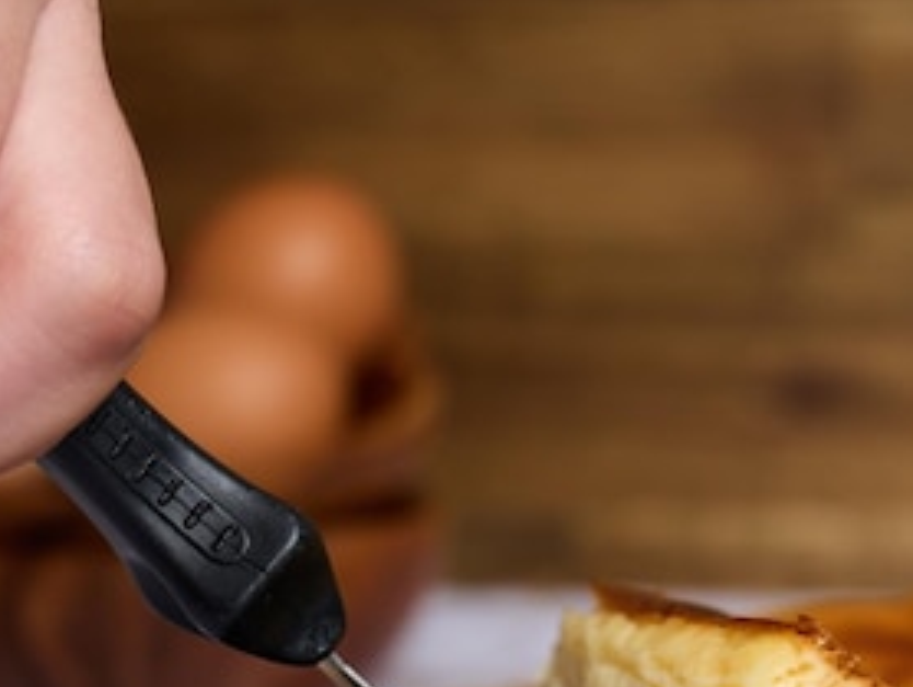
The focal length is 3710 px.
Q1. In the actual world, the wooden bowl seen at (73, 636) is how far from the brown egg seen at (300, 261)? Roughly is fine. Answer in a sentence.
A1. Taking depth into account, the wooden bowl seen at (73, 636) and the brown egg seen at (300, 261) are 129 millimetres apart.

Q2. Pixel (162, 90) to the cake server seen at (224, 563), how far? Roughly is fine. Answer in a sentence.
A2. The cake server seen at (224, 563) lies at a distance from pixel (162, 90) of about 637 millimetres.

Q3. What distance is pixel (339, 241) from the camera at? Roughly is fine. Tell me briefly.
A3. The range from the camera to pixel (339, 241) is 882 millimetres.

